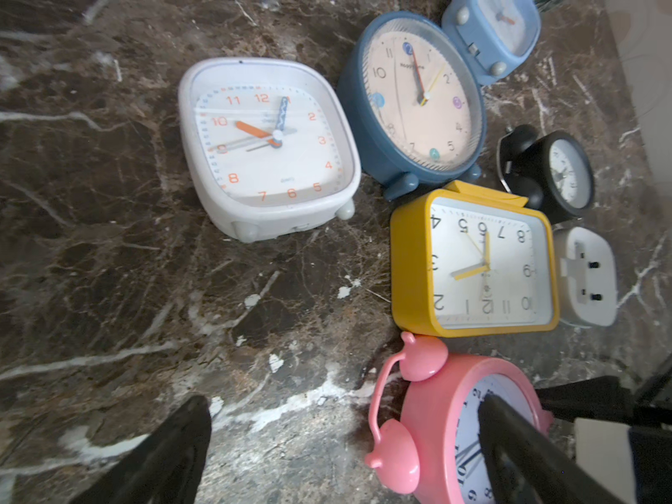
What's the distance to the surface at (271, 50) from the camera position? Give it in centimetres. 20.5 cm
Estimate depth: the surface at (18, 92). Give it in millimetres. 146 mm
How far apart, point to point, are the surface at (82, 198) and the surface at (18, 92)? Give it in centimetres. 5.6 cm
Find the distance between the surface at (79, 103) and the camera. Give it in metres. 0.155 m
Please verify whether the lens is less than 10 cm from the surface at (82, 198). nope
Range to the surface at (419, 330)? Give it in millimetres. 194 mm
